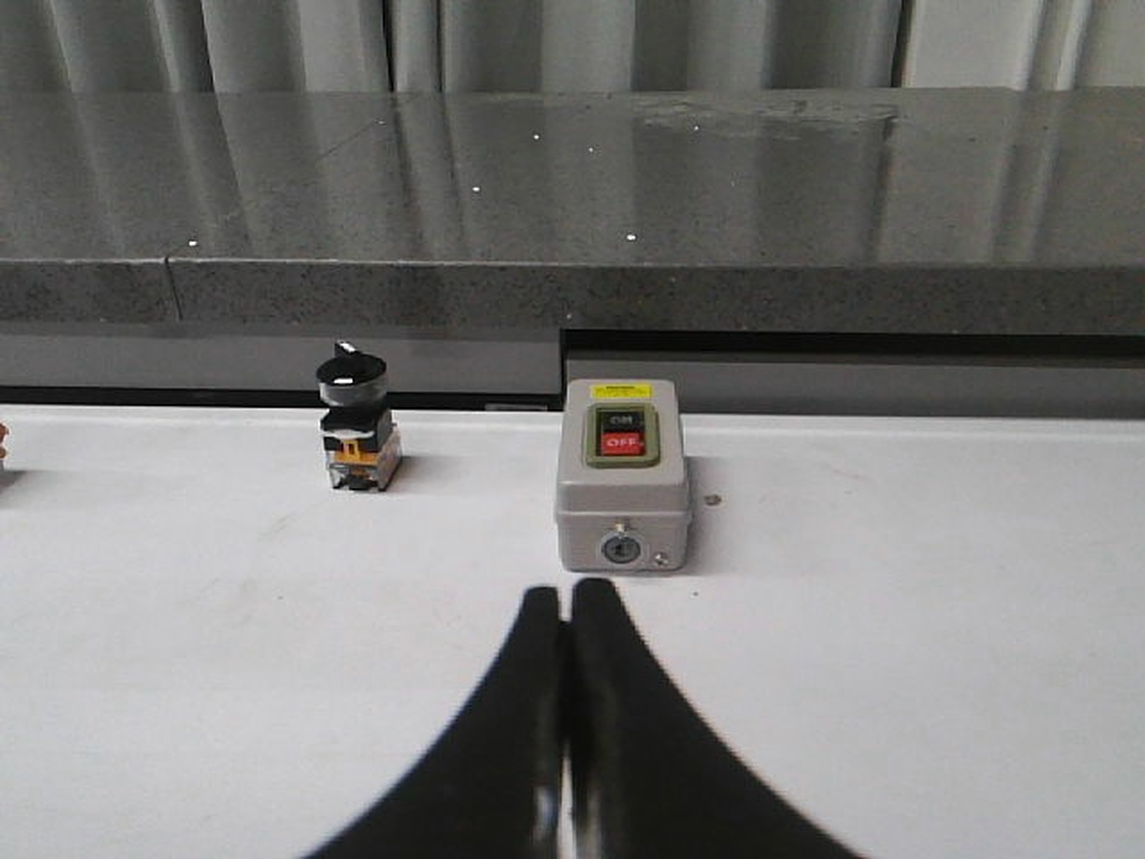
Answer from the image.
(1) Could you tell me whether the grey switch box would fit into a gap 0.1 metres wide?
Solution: yes
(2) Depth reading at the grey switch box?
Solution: The camera is separated from the grey switch box by 0.377 metres.
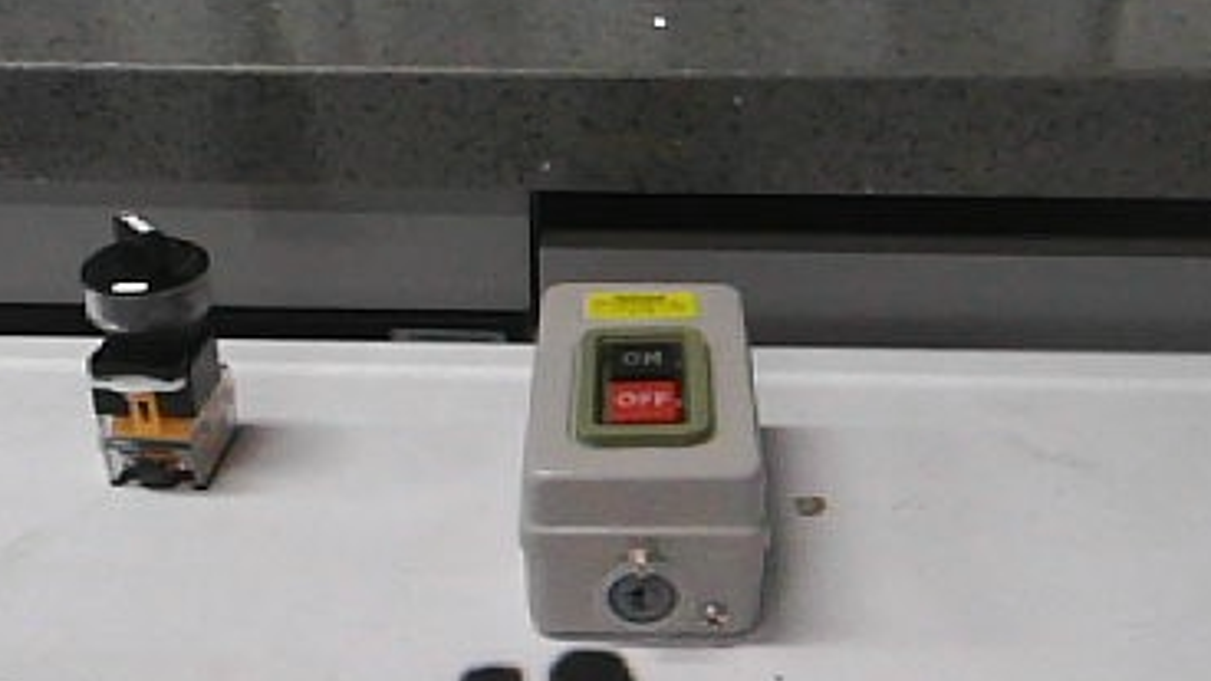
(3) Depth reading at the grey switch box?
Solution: The camera is separated from the grey switch box by 0.371 metres.
